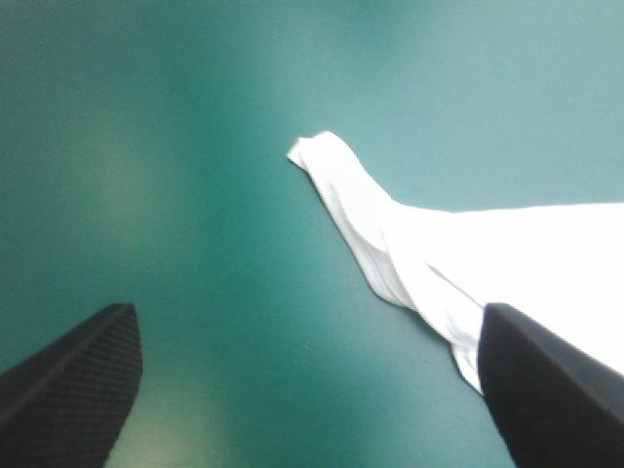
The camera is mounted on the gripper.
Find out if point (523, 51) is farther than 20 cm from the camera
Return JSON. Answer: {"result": true}
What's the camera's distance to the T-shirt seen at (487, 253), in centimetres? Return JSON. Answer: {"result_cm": 36.4}
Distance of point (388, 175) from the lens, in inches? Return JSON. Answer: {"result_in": 15.8}
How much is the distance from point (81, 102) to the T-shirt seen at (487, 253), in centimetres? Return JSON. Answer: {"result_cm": 38.4}
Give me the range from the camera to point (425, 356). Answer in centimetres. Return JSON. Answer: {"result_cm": 35.5}
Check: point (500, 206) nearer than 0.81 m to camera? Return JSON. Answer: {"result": true}
